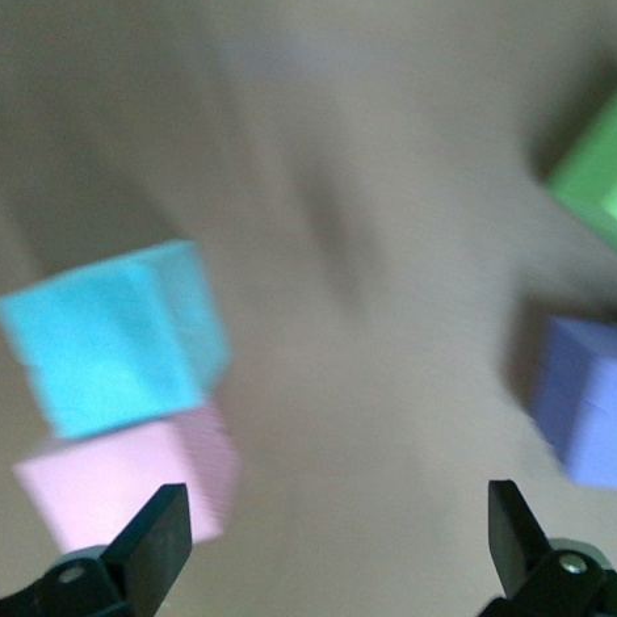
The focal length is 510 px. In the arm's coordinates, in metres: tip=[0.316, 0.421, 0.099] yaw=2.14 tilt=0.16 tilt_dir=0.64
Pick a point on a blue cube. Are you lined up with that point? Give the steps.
Blue cube: at (117, 338)
Going straight down, the gripper lands at: (347, 363)
Gap right in the picture ≈ -0.085 m
Gap up in the picture ≈ 0.038 m
Picture right, in the arm's axes = (cos(yaw), sin(yaw)) = (cos(2.14), sin(2.14)) = (-0.539, 0.842)
Picture up, in the arm's axes = (-sin(yaw), cos(yaw)) = (-0.842, -0.539)
Move = gap right * picture right + gap up * picture up = -0.085 * (-0.539, 0.842) + 0.038 * (-0.842, -0.539) = (0.014, -0.092) m
Goal = tip + move = (0.316, 0.421) + (0.014, -0.092) = (0.330, 0.329) m
Length of the move = sqrt(0.014^2 + (-0.092)^2) = 0.093 m
Lined up (within 0.02 m)? 0.093 >= 0.02, so no
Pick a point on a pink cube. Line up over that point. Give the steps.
Pink cube: at (88, 485)
Going straight down, the gripper lands at: (347, 363)
Gap right in the picture ≈ -0.107 m
Gap up in the picture ≈ -0.026 m
Picture right, in the arm's axes = (cos(yaw), sin(yaw)) = (cos(2.14), sin(2.14)) = (-0.539, 0.842)
Picture up, in the arm's axes = (-sin(yaw), cos(yaw)) = (-0.842, -0.539)
Move = gap right * picture right + gap up * picture up = -0.107 * (-0.539, 0.842) + (-0.026) * (-0.842, -0.539) = (0.080, -0.076) m
Goal = tip + move = (0.316, 0.421) + (0.080, -0.076) = (0.396, 0.345) m
Length of the move = sqrt(0.080^2 + (-0.076)^2) = 0.110 m
Lined up before moving (within 0.02 m)? 0.110 >= 0.02, so no
